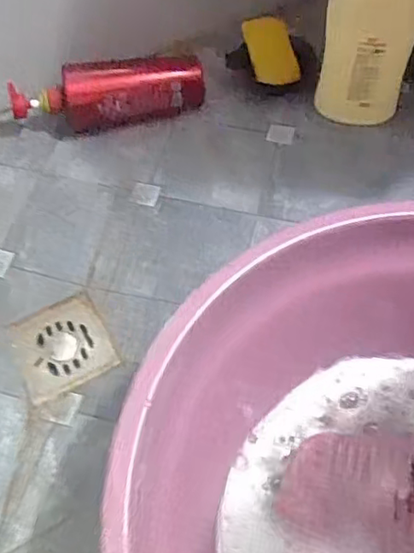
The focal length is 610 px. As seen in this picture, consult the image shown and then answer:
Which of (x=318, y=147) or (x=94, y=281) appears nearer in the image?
(x=94, y=281)

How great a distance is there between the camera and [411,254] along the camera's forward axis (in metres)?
0.550

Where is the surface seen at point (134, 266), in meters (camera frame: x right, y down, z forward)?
(-0.085, -0.013, 0.710)

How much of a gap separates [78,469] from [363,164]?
0.515m

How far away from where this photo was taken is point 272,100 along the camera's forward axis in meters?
0.832

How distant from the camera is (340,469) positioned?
53.4cm

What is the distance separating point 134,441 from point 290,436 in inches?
7.57

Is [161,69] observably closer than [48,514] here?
No

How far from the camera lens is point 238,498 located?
536 mm

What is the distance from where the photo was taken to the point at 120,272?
70.7 centimetres

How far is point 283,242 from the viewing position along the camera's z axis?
50.7 centimetres

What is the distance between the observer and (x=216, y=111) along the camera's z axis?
0.830 meters

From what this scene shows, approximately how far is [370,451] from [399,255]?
17.2cm

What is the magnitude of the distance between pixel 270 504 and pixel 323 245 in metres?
0.224

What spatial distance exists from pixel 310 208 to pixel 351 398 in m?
0.255

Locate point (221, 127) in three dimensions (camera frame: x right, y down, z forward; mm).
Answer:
(20, -204, 817)

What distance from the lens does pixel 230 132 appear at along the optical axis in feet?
2.660

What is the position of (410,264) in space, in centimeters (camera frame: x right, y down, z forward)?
(18.4, -1.2, 55.7)

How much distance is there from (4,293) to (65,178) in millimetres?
177

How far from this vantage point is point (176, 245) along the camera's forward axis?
0.719 meters

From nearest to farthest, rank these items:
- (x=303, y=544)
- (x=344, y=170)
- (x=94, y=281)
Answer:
(x=303, y=544)
(x=94, y=281)
(x=344, y=170)

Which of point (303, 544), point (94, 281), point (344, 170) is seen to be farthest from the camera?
point (344, 170)

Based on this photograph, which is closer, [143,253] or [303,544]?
[303,544]
